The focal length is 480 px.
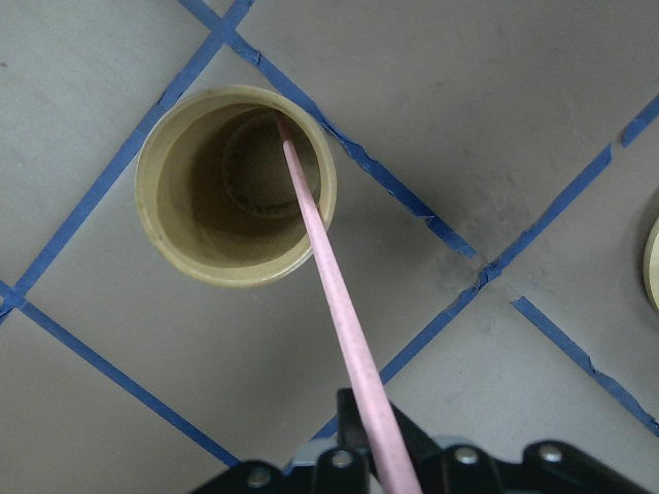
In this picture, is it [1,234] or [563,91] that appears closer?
[563,91]

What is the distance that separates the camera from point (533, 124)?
307 mm

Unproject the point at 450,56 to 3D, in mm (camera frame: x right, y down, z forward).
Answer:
(72, -118, 298)

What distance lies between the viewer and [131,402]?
1.173ft

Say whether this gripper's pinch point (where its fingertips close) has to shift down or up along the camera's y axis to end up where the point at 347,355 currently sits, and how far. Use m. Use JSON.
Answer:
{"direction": "up", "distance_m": 0.024}

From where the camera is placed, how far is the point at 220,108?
0.202 metres

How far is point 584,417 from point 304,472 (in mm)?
319

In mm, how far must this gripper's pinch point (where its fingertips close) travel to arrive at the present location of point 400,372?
196

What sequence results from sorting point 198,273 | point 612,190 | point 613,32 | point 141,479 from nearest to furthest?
point 198,273
point 613,32
point 612,190
point 141,479

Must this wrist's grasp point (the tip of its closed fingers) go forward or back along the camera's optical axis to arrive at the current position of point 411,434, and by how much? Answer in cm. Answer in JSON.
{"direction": "back", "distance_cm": 3.2}

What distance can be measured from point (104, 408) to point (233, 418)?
0.320 feet

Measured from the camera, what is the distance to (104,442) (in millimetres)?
366

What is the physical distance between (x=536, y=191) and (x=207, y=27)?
237 millimetres

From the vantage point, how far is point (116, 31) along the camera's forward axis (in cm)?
29.7

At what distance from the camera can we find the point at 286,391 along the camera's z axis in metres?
0.354

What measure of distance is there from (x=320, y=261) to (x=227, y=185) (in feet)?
0.493

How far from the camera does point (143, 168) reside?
0.194 m

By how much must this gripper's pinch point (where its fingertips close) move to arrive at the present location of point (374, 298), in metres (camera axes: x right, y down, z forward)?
(0.016, -0.021, 0.176)

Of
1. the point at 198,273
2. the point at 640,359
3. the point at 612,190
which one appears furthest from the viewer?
the point at 640,359

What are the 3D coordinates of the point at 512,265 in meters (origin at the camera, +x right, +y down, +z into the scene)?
(0.122, 0.015, 0.329)

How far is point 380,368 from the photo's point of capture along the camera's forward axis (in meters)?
0.349

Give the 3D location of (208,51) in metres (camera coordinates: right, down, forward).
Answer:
(-0.080, -0.121, 0.299)

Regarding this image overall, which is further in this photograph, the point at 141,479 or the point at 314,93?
the point at 141,479

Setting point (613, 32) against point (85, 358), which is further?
point (85, 358)

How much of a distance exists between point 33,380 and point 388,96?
33.0 cm

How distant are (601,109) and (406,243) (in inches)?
5.95

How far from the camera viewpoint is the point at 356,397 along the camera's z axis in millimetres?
144
